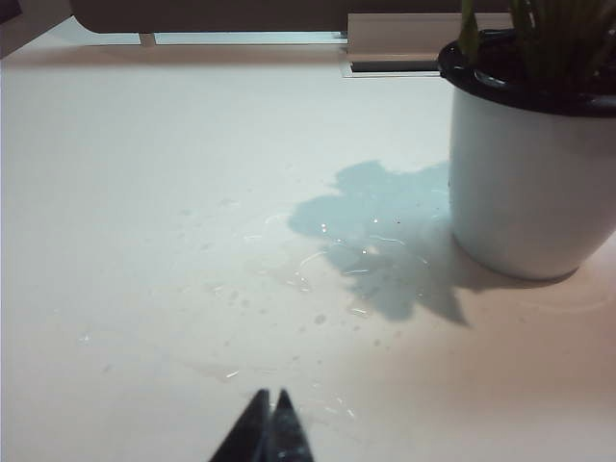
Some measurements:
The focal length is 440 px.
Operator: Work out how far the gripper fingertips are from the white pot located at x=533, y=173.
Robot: 19.3 cm
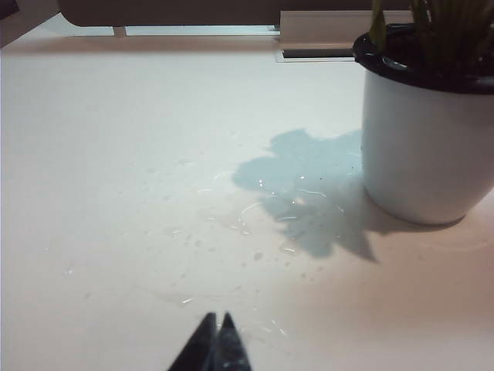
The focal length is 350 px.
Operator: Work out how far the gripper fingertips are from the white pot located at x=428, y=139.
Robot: 19.3 cm
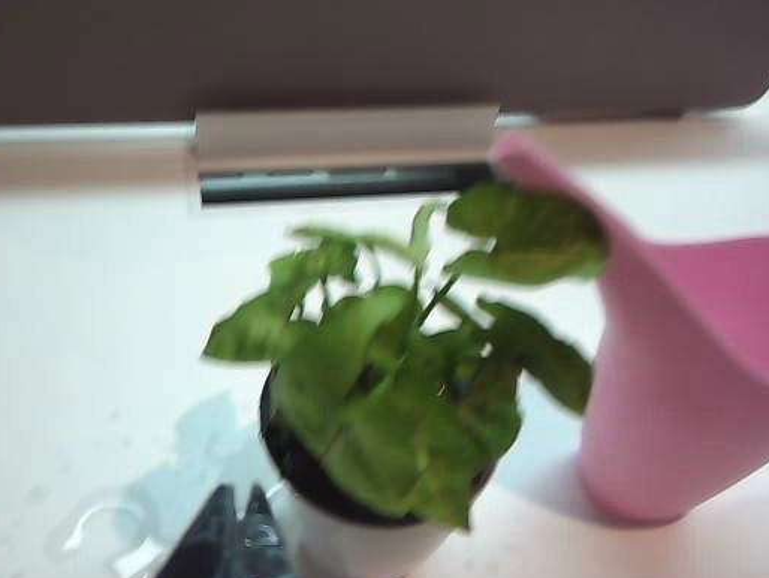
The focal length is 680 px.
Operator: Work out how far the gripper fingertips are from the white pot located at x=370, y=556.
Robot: 32.5 cm
